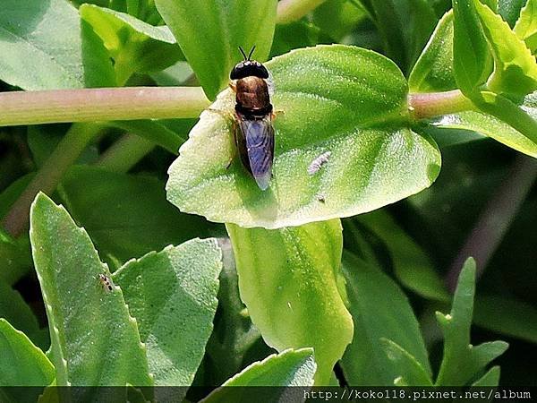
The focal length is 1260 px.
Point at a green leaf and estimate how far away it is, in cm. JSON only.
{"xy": [306, 131], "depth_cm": 8.9}
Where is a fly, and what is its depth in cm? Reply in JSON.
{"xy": [254, 118], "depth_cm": 8.8}
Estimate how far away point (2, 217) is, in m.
0.104
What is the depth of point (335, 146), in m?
0.089
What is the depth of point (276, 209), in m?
0.085
